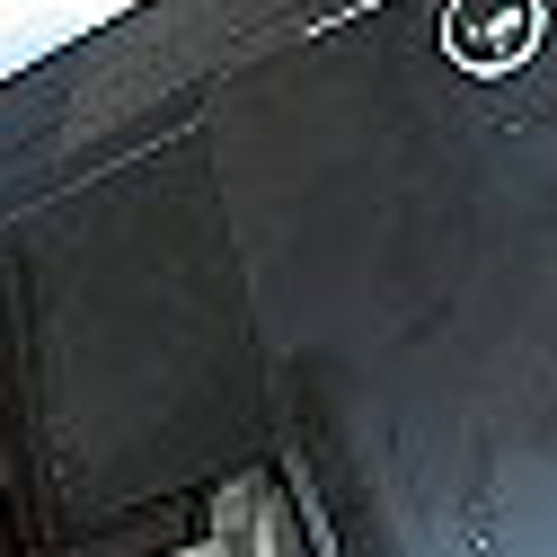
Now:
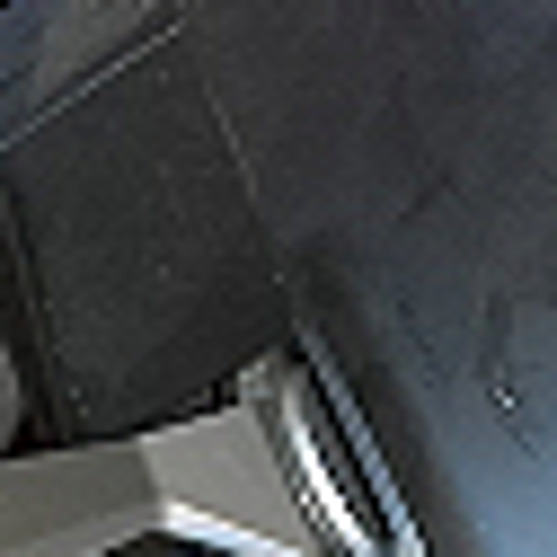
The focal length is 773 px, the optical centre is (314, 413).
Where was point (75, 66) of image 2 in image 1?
[101, 130]
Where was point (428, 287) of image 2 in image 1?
[416, 416]
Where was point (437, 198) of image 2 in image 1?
[433, 329]
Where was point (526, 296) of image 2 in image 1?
[511, 437]
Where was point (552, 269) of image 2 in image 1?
[540, 414]
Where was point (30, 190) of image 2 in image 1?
[39, 262]
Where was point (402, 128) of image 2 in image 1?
[405, 255]
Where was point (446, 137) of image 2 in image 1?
[447, 270]
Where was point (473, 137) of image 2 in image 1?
[473, 273]
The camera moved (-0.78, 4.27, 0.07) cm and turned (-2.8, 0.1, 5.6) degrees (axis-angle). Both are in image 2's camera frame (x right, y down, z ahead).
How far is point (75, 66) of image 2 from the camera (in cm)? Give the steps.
In image 1: (101, 130)
Lens distortion: small
Corrected for the turn = (101, 130) rotated by (2.8, -0.1, -5.6) degrees = (67, 109)
Parallax in y = 109 − 66 = 43 px
Pixels from centre = 109 − 413 = -304 px
Depth = (focal length × move down − pixels from centre × move ahead) / parallax = (773 × 4.27 − (-304) × 0.07) / 43 = (3300.71 − (-21.28)) / 43 = 3321.99 / 43 = 77.3 cm
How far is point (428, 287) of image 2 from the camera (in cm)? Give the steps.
In image 1: (416, 416)
Lens distortion: small
Corrected for the turn = (416, 416) rotated by (2.8, -0.1, -5.6) degrees = (413, 368)
Parallax in y = 368 − 287 = 81 px
Pixels from centre = 368 − 413 = -45 px
Depth = (focal length × move down − pixels from centre × move ahead) / parallax = (773 × 4.27 − (-45) × 0.07) / 81 = (3300.71 − (-3.15)) / 81 = 3303.86 / 81 = 40.8 cm
